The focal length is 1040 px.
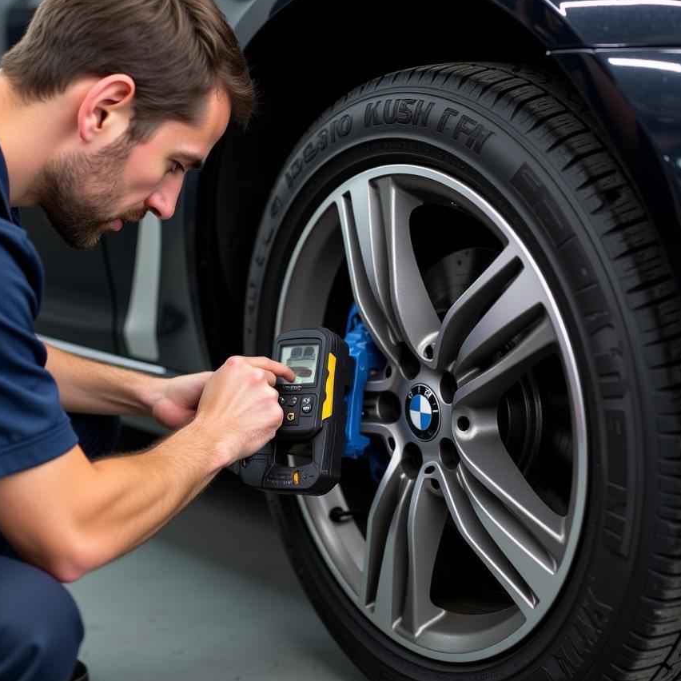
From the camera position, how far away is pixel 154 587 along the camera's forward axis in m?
1.97

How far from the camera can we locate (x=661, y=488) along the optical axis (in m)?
1.10

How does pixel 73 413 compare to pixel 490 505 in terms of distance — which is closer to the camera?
pixel 490 505

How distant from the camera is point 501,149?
4.06 feet

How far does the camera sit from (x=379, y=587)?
1.46 m

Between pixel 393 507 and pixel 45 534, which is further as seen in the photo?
pixel 393 507

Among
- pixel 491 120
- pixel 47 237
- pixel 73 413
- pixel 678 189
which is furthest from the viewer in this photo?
pixel 47 237

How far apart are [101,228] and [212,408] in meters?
0.28

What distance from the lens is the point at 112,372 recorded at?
1598mm

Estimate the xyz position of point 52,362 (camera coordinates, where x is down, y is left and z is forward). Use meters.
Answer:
(0.03, 0.44, 1.60)

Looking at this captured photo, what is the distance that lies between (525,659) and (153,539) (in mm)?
1156

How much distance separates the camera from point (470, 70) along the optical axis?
132 centimetres

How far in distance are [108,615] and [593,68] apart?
1278mm

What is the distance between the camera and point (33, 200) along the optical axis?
4.37 feet

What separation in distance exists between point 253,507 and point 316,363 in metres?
1.07

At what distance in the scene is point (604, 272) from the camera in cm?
113

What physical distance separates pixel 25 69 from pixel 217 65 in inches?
9.1

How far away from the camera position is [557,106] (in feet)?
4.02

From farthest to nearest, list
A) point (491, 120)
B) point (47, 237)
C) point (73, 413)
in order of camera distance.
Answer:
point (47, 237)
point (73, 413)
point (491, 120)

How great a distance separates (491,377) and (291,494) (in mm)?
391

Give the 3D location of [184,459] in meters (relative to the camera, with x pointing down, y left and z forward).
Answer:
(0.14, 0.19, 1.24)

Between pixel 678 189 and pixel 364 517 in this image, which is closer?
pixel 678 189

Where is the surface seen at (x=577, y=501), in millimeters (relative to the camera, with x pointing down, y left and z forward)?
(184, -271, 1185)
